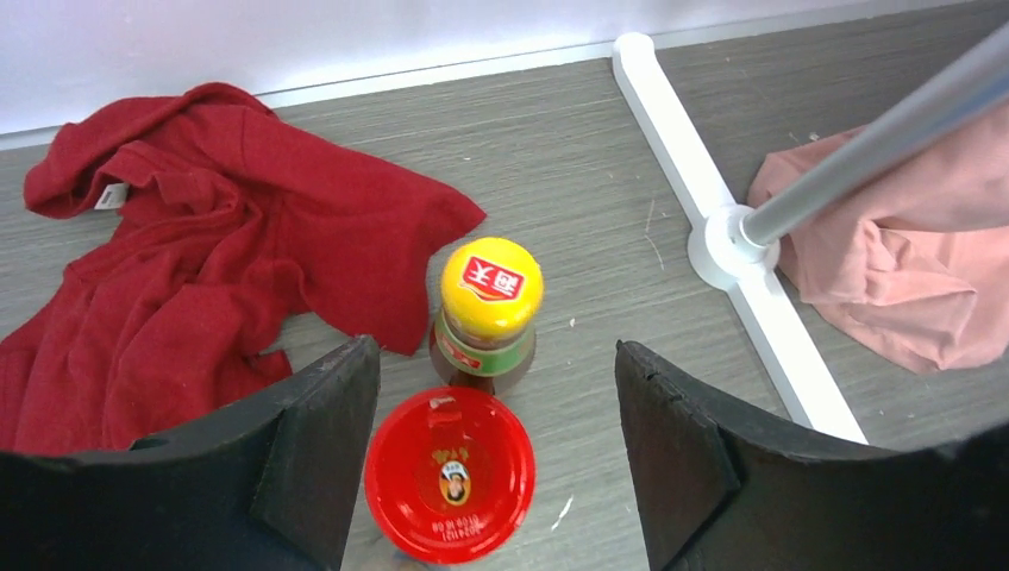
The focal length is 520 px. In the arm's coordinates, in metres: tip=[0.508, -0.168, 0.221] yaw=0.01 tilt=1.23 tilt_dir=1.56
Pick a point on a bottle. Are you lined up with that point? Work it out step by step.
Bottle: pixel (481, 344)
Spot straight below the gripper: (485, 386)
Offset right in the picture ~ -0.003 m
Offset up in the picture ~ 0.009 m
Picture right, in the arm's axes = (cos(yaw), sin(yaw)) = (cos(0.01), sin(0.01)) = (1.000, 0.010)
Picture up, in the arm's axes = (-sin(yaw), cos(yaw)) = (-0.010, 1.000)
Move = offset right * picture right + offset up * picture up = -0.003 * (1.000, 0.010) + 0.009 * (-0.010, 1.000) = (-0.003, 0.009) m
Target = tip + move = (0.508, -0.168) + (-0.003, 0.009) = (0.505, -0.159) m
Distance to move = sqrt((-0.003)**2 + 0.009**2) = 0.009 m
Lined up (within 0.02 m)? 0.009 < 0.02, so yes
